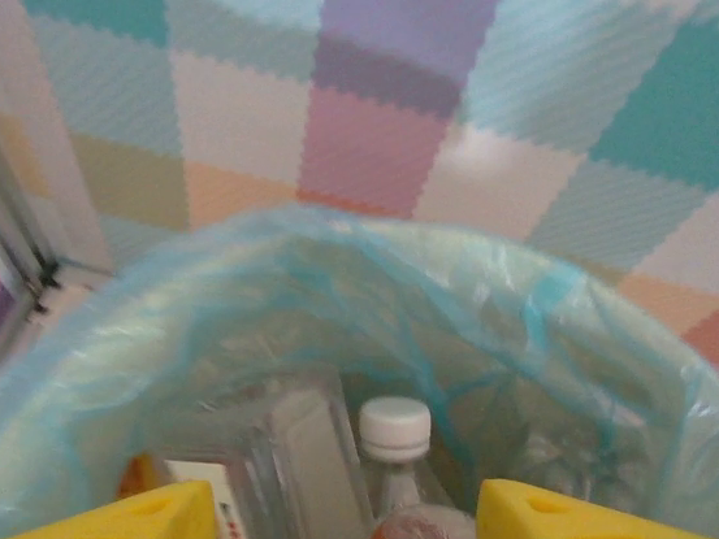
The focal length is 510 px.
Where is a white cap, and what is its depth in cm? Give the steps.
Pixel: (394, 427)
Endpoints: (360, 429), (429, 429)
Apparent span = 429 - 360 = 69 px
True span ≈ 3.1 cm
Depth = focal length · true span / apparent span = 510 · 3.1 / 69 = 22.9 cm
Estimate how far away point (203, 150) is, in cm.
36.5
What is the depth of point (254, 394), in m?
0.207
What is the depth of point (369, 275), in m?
0.203
